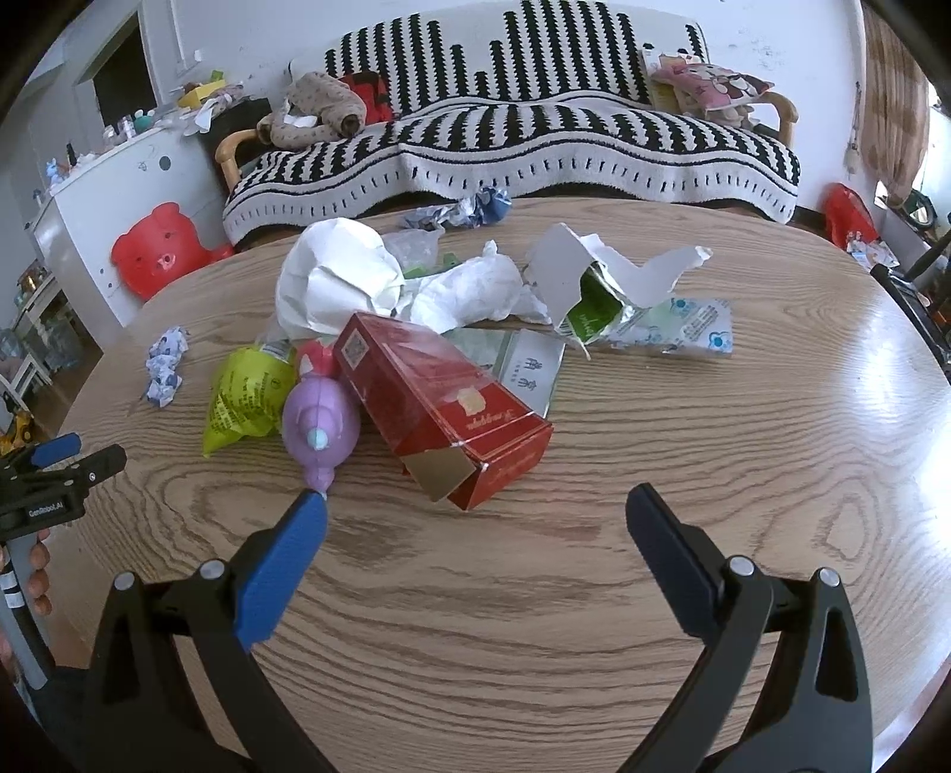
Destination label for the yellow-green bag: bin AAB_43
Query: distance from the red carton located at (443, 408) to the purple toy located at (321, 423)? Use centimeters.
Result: About 5.6 cm.
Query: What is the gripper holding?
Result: Nothing, it's empty.
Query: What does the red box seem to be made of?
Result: It seems to be made of thin cardboard.
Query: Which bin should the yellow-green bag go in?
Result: Bin AAB_43
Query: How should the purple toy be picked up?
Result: Grip it gently around its rounded body and lift it clear of the items beside it.
